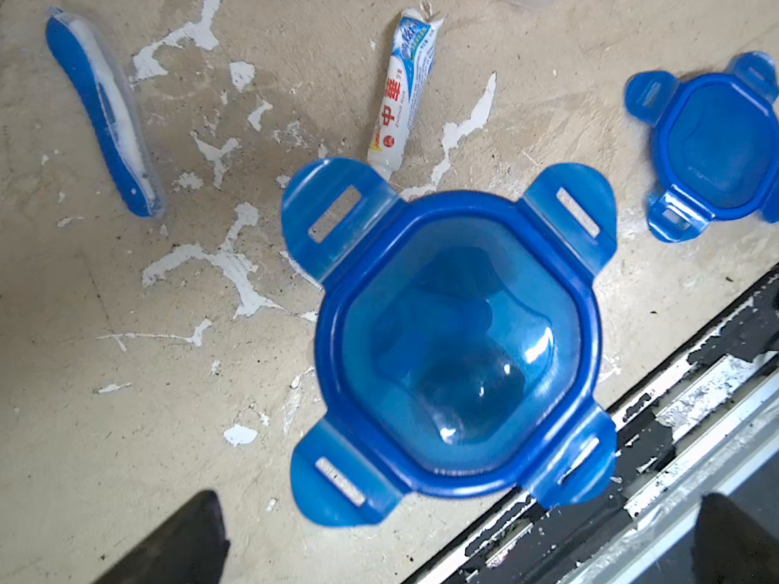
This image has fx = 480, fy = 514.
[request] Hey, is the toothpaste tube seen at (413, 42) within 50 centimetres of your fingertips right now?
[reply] yes
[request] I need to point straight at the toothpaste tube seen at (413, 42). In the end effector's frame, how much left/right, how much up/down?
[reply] left by 25 millimetres / up by 65 millimetres
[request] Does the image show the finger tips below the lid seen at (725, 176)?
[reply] yes
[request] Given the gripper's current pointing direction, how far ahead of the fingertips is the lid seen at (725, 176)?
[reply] around 222 millimetres
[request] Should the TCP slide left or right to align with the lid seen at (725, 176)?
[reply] right
